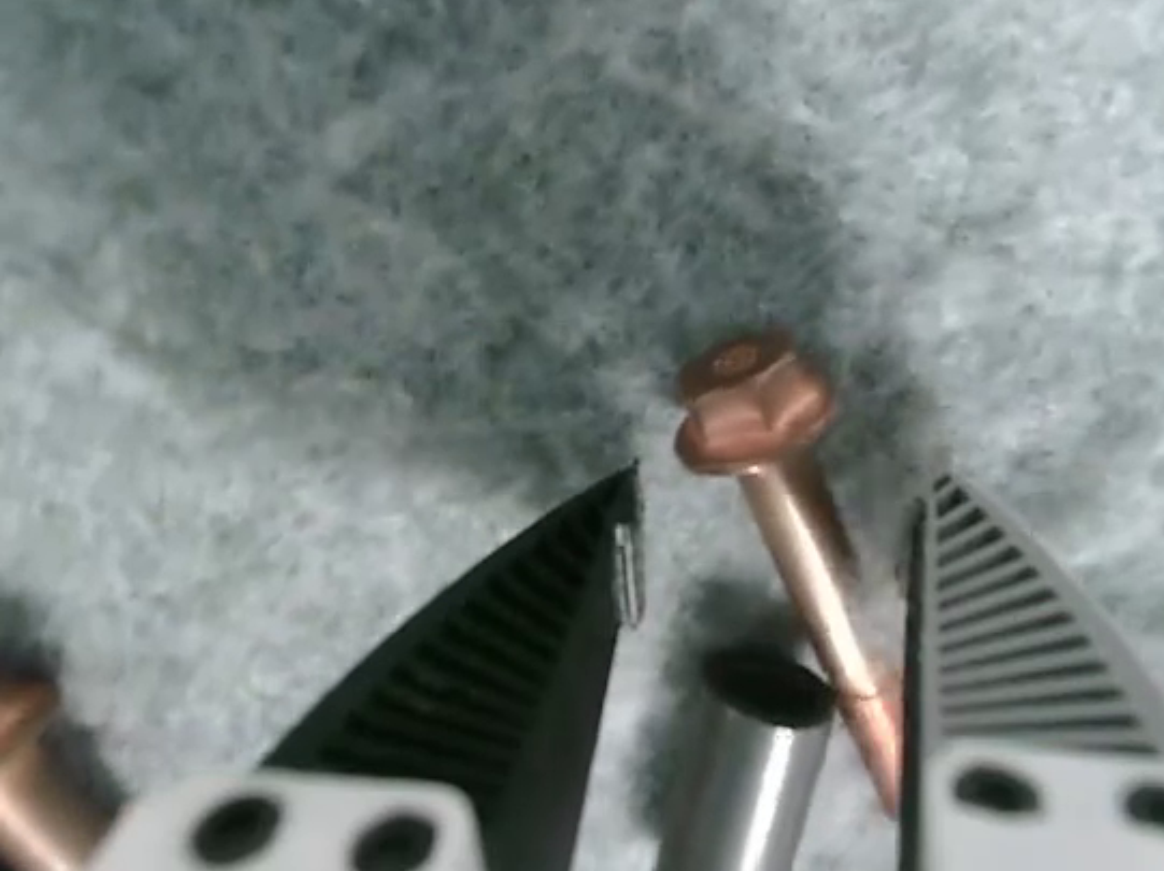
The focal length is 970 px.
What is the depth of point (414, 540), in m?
0.120
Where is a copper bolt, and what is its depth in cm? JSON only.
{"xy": [54, 829], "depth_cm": 11.4}
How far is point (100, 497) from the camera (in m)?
0.114
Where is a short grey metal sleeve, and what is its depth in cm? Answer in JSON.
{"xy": [747, 777], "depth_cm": 12.0}
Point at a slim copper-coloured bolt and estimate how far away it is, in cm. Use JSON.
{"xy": [758, 405], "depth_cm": 10.9}
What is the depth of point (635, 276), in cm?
11.7
